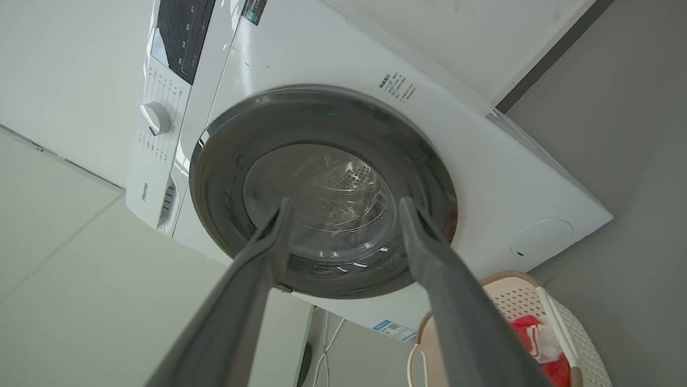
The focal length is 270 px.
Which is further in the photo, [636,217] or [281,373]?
[281,373]

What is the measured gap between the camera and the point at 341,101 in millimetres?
348

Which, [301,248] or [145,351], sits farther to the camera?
[145,351]

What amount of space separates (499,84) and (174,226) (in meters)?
1.056

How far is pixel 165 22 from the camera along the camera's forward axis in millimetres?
368

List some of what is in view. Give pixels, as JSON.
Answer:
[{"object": "door", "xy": [323, 194]}]

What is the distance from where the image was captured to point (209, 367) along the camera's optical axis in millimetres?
55

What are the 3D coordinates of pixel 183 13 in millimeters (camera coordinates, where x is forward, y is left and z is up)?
(356, 220, 247)

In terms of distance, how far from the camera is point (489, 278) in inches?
19.90

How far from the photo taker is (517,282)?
0.478 m

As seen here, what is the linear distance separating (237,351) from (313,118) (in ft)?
1.122

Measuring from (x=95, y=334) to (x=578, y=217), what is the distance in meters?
1.492

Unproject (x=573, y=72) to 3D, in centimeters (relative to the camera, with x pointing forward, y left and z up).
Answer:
(75.2, -66.7, 35.1)

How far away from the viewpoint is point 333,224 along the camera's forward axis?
63.2cm

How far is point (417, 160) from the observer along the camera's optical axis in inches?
15.36

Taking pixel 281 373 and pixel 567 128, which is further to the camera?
pixel 281 373

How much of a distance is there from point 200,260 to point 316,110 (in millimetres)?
1250

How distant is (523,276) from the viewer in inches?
17.46
